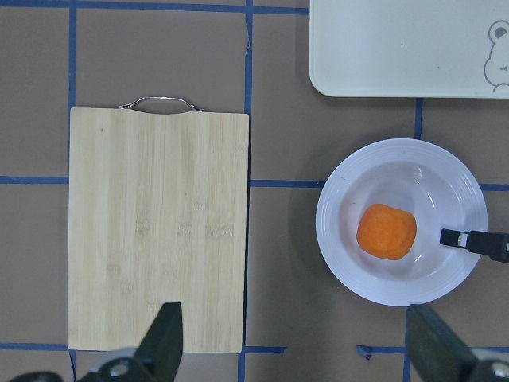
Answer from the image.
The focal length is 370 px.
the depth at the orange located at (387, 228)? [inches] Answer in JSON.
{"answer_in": 18.8}

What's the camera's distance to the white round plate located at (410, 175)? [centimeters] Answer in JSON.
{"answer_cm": 50.7}

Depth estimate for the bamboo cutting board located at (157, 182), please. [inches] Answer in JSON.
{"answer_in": 19.9}

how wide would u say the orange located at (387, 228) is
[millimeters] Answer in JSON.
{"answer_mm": 71}

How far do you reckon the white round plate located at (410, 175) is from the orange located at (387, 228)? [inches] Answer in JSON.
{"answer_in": 3.5}

